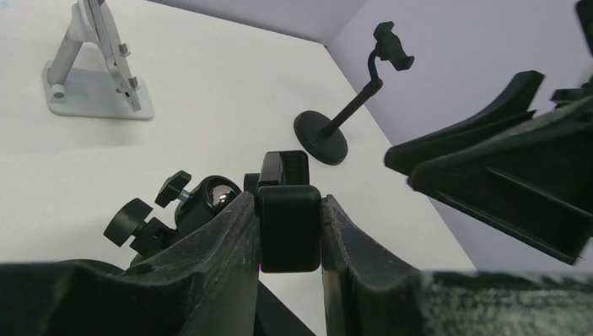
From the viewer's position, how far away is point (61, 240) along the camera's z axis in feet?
1.03

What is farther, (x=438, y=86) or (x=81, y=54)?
(x=438, y=86)

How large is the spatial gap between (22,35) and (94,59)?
0.237ft

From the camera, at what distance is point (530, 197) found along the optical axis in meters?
0.17

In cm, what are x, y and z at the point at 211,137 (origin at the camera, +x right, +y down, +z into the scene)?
(-11.4, -4.2, 49.2)

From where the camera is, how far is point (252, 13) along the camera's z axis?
2.441ft

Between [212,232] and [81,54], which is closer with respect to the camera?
[212,232]

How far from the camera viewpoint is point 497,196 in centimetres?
17.7

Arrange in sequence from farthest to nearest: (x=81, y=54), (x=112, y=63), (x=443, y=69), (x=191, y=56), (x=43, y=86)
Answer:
(x=443, y=69) > (x=191, y=56) > (x=81, y=54) > (x=43, y=86) > (x=112, y=63)

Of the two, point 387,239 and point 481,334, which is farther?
point 387,239

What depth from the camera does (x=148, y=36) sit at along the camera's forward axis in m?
0.53

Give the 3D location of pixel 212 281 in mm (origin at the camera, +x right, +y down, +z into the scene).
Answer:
(-16, 21, 70)

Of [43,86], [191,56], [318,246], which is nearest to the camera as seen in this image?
[318,246]

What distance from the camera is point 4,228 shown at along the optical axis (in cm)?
29.4

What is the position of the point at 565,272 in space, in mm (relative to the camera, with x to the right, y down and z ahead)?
(484, 187, 649)

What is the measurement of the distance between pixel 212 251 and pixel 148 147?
1.211 feet

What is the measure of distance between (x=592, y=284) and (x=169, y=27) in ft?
2.08

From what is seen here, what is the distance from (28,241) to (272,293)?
230 mm

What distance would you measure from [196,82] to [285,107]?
6.64 inches

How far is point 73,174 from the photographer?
0.35 metres

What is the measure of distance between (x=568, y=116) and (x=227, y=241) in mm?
170

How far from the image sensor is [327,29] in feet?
2.97

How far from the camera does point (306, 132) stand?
2.014ft
